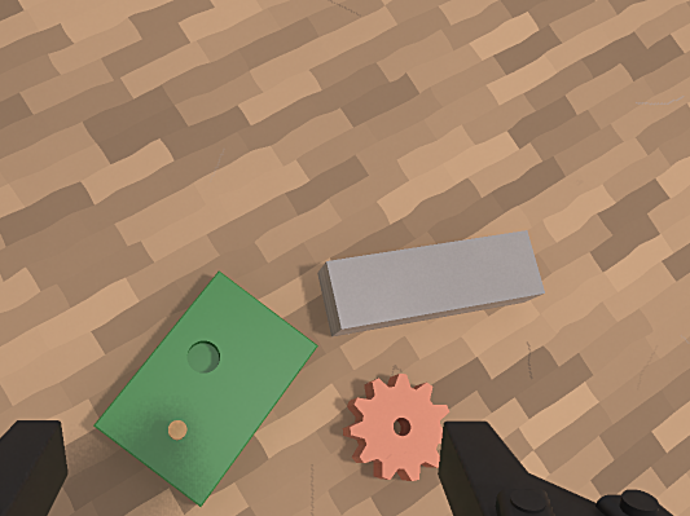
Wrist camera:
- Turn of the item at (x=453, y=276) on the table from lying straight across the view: 13 degrees
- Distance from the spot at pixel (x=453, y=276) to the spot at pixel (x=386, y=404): 1.9 in
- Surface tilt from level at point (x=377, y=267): 0 degrees
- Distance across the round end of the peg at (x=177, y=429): 0.2 in
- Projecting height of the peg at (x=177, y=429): 0.4 in
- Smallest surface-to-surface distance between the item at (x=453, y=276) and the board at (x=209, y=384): 0.3 in
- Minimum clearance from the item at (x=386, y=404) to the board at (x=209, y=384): 0.8 in
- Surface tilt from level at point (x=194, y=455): 0 degrees
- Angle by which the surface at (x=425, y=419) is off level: 0 degrees
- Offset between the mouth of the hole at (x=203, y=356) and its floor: 0.2 in
